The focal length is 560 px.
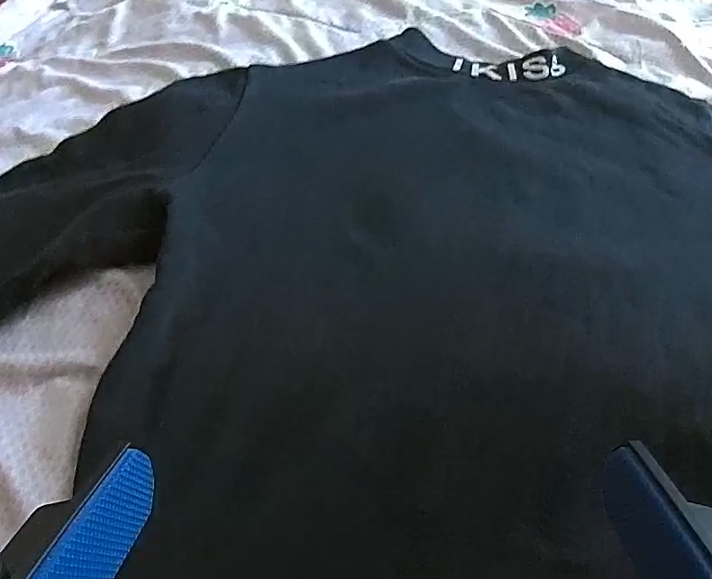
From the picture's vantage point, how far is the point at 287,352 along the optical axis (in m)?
0.226

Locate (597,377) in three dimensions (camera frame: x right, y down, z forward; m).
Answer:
(0.100, 0.036, 0.213)

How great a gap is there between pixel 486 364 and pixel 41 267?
0.219 metres

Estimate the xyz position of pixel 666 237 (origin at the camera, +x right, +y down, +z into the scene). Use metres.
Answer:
(0.175, -0.030, 0.278)

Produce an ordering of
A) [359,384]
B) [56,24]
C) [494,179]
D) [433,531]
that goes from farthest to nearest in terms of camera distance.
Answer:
[56,24], [494,179], [359,384], [433,531]

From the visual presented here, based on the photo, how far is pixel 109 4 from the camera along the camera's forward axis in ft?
1.738

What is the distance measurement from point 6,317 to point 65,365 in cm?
6.1

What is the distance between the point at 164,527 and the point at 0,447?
0.086m

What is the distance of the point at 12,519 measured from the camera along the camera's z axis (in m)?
0.179

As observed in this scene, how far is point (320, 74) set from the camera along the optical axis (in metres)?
0.369

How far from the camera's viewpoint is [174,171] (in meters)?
0.293

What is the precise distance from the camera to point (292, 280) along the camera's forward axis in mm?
253

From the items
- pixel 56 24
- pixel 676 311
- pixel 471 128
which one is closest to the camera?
pixel 676 311

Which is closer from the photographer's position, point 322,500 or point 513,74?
point 322,500

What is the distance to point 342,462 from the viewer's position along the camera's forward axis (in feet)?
0.643

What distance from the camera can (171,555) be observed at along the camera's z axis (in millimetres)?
174

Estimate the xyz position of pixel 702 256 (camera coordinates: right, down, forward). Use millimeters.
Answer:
(195, -19, 269)

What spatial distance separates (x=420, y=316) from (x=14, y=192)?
10.49 inches

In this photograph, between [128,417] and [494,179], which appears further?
[494,179]

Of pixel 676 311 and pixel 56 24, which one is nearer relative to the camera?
pixel 676 311

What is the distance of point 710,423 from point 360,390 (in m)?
0.153

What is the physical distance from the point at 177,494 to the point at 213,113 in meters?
0.238

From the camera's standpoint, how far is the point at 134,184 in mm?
284
